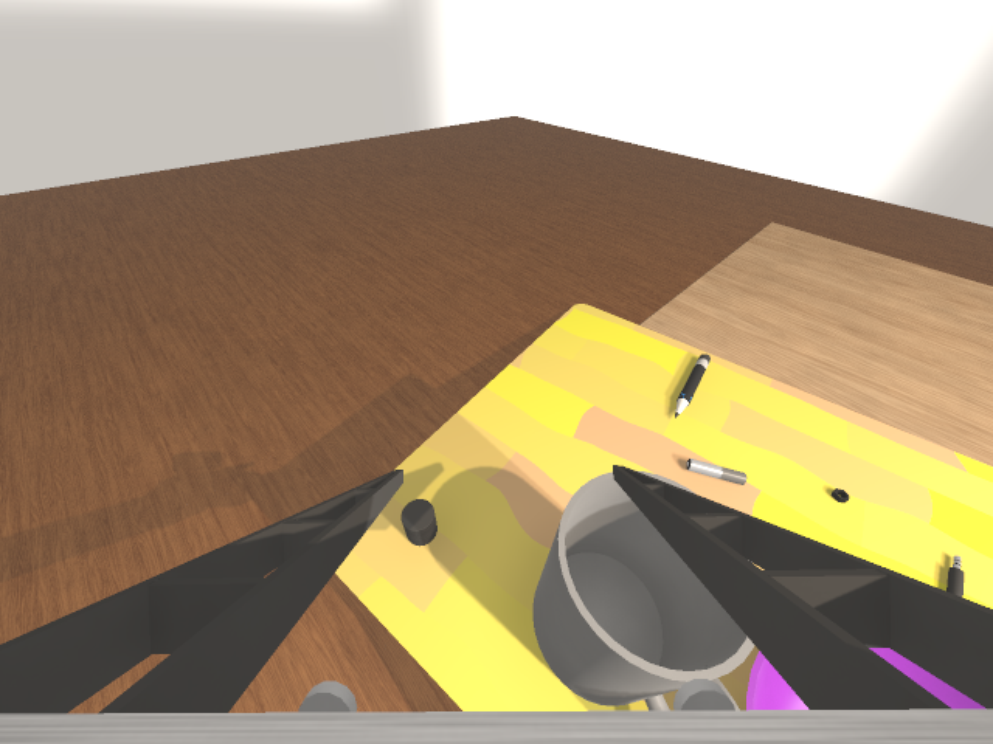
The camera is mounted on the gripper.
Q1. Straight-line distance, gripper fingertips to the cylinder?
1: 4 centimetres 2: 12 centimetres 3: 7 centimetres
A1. 2: 12 centimetres

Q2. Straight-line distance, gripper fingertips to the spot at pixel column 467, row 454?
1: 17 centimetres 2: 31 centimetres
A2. 1: 17 centimetres

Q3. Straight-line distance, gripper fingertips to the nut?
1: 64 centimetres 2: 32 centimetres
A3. 2: 32 centimetres

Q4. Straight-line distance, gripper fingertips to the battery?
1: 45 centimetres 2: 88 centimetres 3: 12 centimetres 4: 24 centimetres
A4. 4: 24 centimetres

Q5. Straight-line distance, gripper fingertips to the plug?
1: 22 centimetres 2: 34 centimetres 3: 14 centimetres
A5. 2: 34 centimetres

